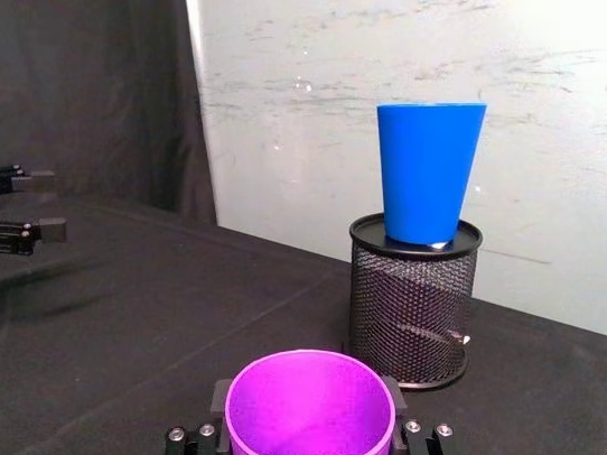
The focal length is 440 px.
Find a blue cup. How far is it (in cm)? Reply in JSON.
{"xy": [427, 140], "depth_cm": 24.5}
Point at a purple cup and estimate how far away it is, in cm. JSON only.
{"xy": [310, 415], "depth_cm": 16.7}
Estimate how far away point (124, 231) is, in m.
0.64
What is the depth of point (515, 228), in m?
0.62
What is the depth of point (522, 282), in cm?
63.5
